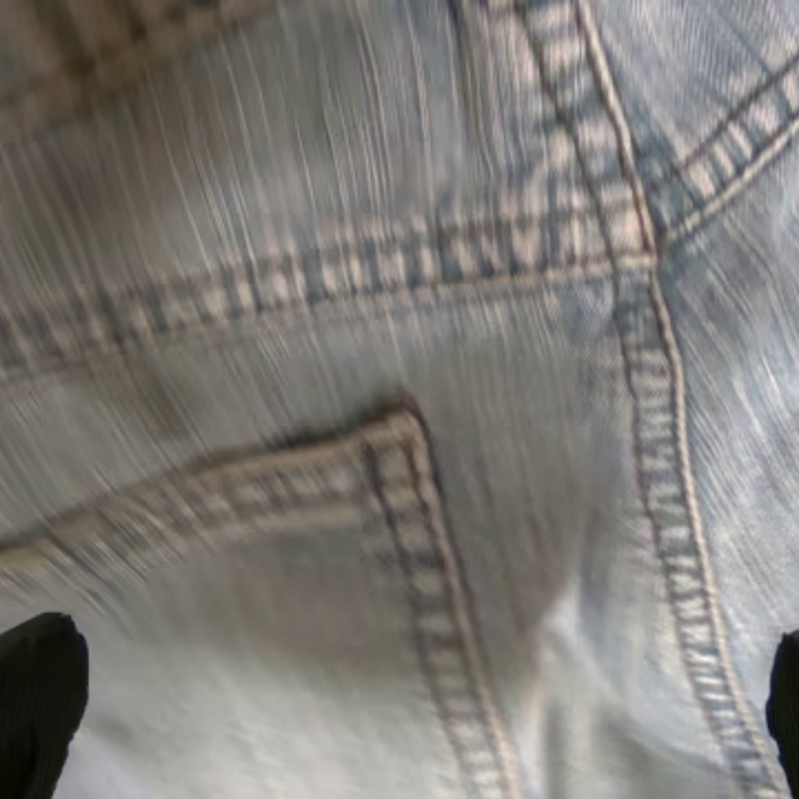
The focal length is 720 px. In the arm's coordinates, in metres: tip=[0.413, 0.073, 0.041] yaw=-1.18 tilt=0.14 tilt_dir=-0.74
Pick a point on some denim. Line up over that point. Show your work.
Denim: pixel (458, 354)
Spot straight below the gripper: (397, 478)
Offset right in the image ≈ 0.012 m
Offset up in the image ≈ 0.026 m
Image right, in the arm's axes = (cos(yaw), sin(yaw)) = (cos(-1.18), sin(-1.18)) = (0.381, -0.925)
Image up, in the arm's axes = (-sin(yaw), cos(yaw)) = (0.925, 0.381)
Move = offset right × image right + offset up × image up = 0.012 × (0.381, -0.925) + 0.026 × (0.925, 0.381) = (0.029, -0.001) m
New position = tip + move = (0.413, 0.073) + (0.029, -0.001) = (0.442, 0.072) m
Length of the move = √(0.029² + (-0.001)²) = 0.029 m
Lined up already (within 0.02 m)? 0.029 ≥ 0.02, so no
